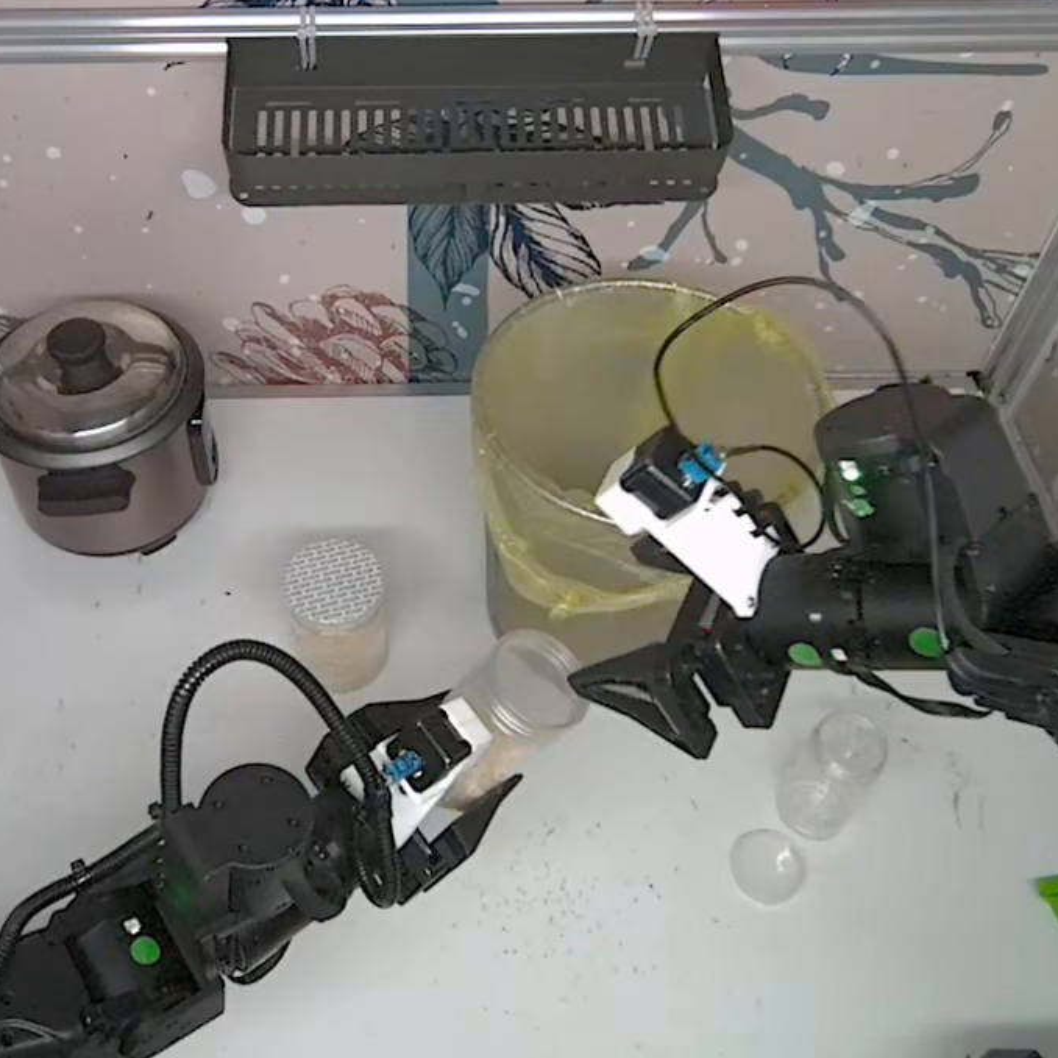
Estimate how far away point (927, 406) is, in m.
0.475
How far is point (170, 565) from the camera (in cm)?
110.0
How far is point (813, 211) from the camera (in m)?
1.128
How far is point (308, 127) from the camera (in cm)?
95.6
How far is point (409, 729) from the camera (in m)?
0.587
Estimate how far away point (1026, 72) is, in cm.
100.1
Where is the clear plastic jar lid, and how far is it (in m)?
(762, 865), 0.903 m
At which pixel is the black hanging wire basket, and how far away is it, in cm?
(404, 119), 108.0 cm
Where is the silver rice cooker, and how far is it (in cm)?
(91, 409), 98.7 cm
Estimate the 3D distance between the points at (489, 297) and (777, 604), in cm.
72.3
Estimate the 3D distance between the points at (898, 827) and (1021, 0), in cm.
69.4
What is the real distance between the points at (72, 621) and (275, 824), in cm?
57.4
